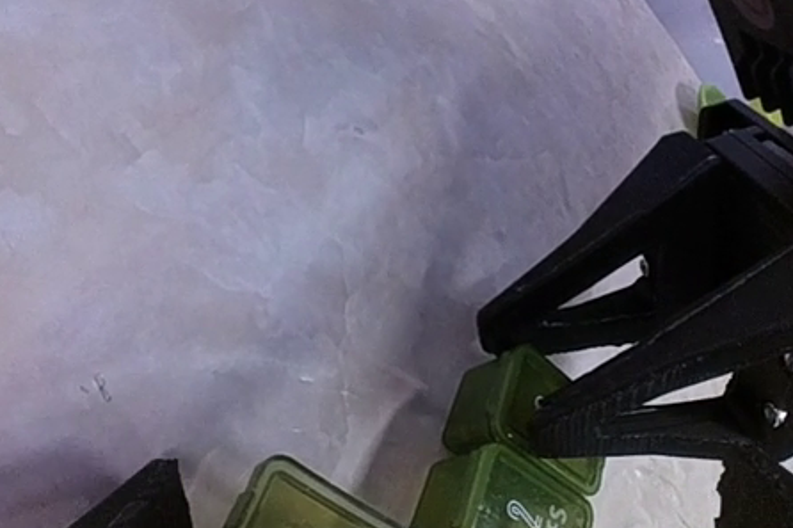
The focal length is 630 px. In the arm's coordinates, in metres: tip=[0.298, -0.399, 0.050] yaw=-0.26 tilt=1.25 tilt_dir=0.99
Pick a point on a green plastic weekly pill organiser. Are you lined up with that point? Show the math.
Green plastic weekly pill organiser: pixel (502, 514)
Going straight down, the gripper lands at: (360, 512)
Offset right in the picture ~ 0.032 m
Offset up in the picture ~ 0.001 m
Picture right, in the arm's axes = (cos(yaw), sin(yaw)) = (cos(-0.26), sin(-0.26)) = (0.966, -0.257)
Picture up, in the arm's axes = (-sin(yaw), cos(yaw)) = (0.257, 0.966)
Move = offset right * picture right + offset up * picture up = 0.032 * (0.966, -0.257) + 0.001 * (0.257, 0.966) = (0.031, -0.007) m
Goal = tip + move = (0.298, -0.399) + (0.031, -0.007) = (0.329, -0.406) m
Length of the move = sqrt(0.031**2 + (-0.007)**2) = 0.032 m
Lined up (within 0.02 m)? 0.032 >= 0.02, so no
